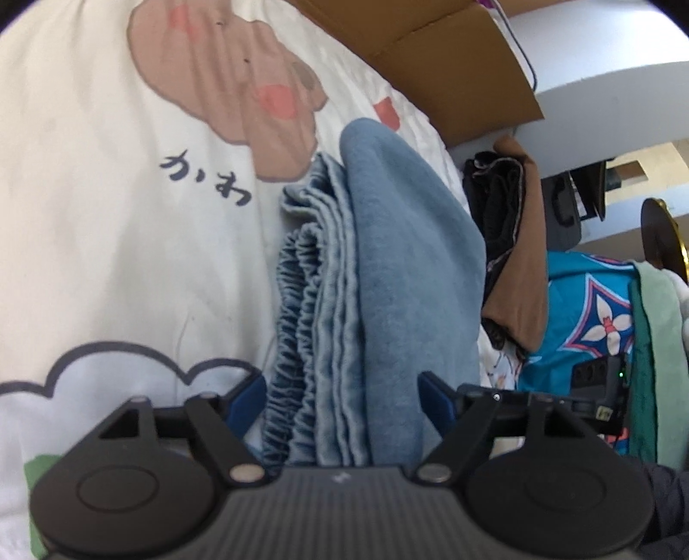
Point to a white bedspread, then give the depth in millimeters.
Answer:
(107, 215), 97 millimeters

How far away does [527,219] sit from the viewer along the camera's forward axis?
38.9 cm

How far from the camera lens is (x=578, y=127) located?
16.80 inches

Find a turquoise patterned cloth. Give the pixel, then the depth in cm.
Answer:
(581, 310), 53.2 cm

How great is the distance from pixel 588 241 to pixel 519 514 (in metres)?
2.505

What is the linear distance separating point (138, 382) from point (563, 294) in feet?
2.364

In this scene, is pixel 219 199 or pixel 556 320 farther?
pixel 556 320

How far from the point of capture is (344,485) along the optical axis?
5.6 centimetres

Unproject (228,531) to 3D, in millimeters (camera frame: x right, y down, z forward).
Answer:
(-20, 39, 42)

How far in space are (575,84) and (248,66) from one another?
548mm

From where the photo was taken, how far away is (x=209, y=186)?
0.445 ft

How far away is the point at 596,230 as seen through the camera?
171.7 cm

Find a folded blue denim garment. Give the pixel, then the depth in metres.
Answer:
(379,275), 0.129 metres

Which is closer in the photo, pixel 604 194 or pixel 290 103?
pixel 290 103

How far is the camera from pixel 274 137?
18.0 centimetres

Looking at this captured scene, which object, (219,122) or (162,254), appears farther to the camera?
(219,122)

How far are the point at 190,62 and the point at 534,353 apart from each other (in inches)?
28.39

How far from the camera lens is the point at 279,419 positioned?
126 mm

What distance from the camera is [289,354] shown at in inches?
5.80

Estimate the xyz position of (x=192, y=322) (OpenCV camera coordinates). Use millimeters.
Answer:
(-63, 8, 120)
